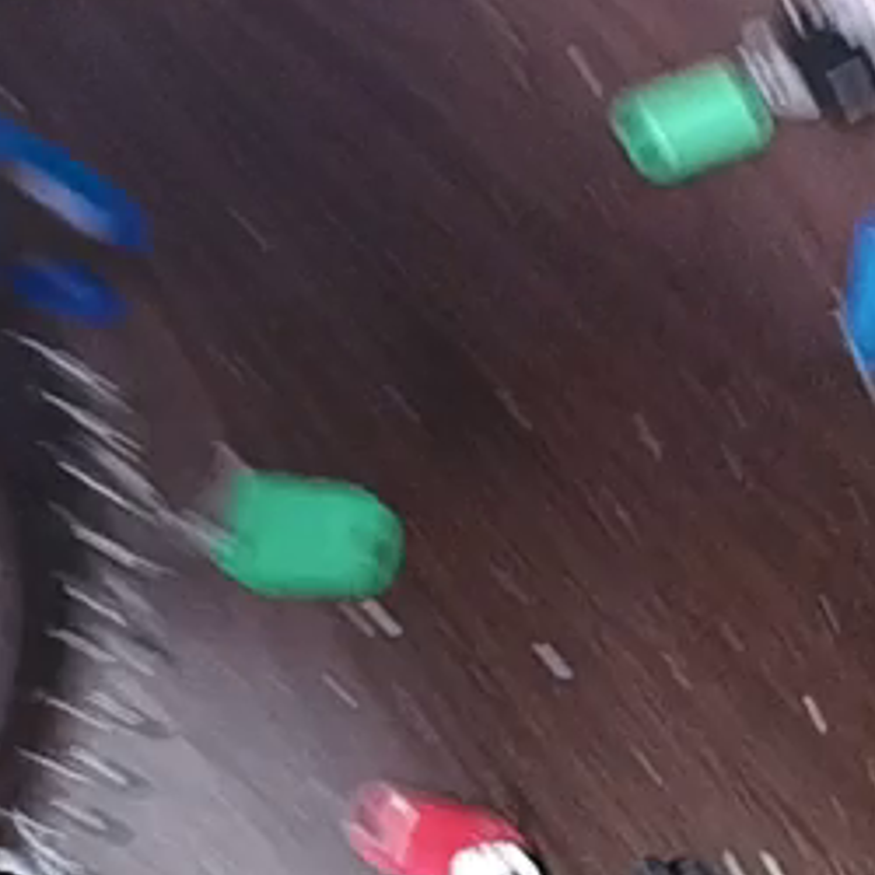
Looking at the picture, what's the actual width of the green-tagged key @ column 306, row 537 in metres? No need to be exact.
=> about 0.03 m
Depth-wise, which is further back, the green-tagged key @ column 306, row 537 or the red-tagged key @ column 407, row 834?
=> the green-tagged key
